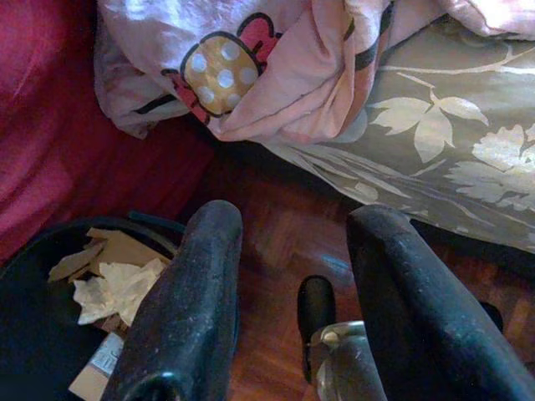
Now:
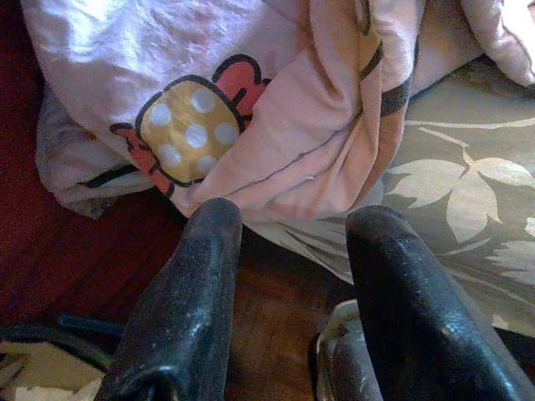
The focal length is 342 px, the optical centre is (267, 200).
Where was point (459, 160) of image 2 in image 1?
[426, 98]
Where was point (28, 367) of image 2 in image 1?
[107, 248]
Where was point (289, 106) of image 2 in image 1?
[293, 59]
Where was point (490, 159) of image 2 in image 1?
[450, 98]
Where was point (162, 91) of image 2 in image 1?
[199, 43]
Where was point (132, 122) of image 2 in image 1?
[177, 68]
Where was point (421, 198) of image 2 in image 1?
[395, 127]
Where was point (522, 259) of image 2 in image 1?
[471, 175]
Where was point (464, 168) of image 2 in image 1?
[429, 104]
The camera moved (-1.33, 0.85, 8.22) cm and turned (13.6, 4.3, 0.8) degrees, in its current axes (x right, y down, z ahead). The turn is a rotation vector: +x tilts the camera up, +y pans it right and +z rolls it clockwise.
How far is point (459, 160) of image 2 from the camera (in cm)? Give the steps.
Same point in image 1: (426, 98)
Lens distortion: small
With the camera's turn undone = (426, 98) rotated by (-13.6, -4.3, -0.8) degrees = (389, 182)
Shift in x = 389 - 459 = -70 px
Pixels from centre = 389 - 267 = 122 px
Depth = (focal length × move right - pixels from centre × move ahead) / shift = (342 × (-1.33) - 122 × 8.22) / (-70) = (-454.86 - 1002.84) / (-70) = -1457.7 / (-70) = 20.8 cm
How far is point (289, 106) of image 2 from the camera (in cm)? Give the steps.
Same point in image 1: (293, 59)
Lens distortion: small
With the camera's turn undone = (293, 59) rotated by (-13.6, -4.3, -0.8) degrees = (265, 147)
Shift in y = 147 - 106 = 41 px
Pixels from centre = 147 - 200 = -53 px
Depth = (focal length × move down - pixels from centre × move ahead) / shift = (342 × 0.85 - (-53) × 8.22) / 41 = (290.7 - (-435.66)) / 41 = 726.36 / 41 = 17.7 cm
